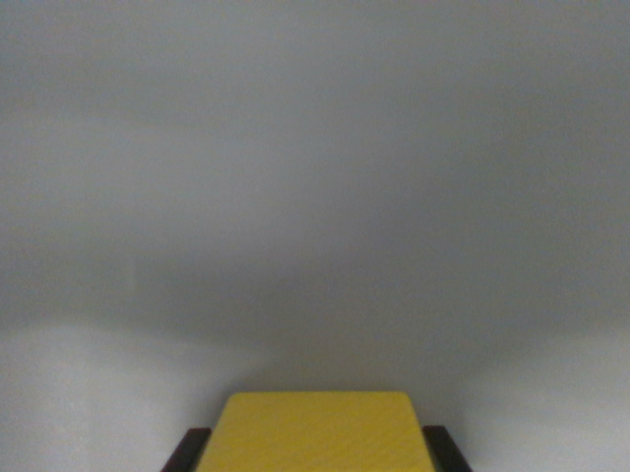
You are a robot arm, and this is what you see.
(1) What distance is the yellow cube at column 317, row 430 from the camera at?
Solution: 5.0 inches.
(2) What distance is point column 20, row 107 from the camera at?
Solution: 5.5 inches.
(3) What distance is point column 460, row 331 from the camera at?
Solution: 5.7 inches.
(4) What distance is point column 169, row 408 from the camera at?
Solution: 5.8 inches.
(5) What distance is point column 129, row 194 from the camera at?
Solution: 5.6 inches.
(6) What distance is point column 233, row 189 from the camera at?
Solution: 5.6 inches.
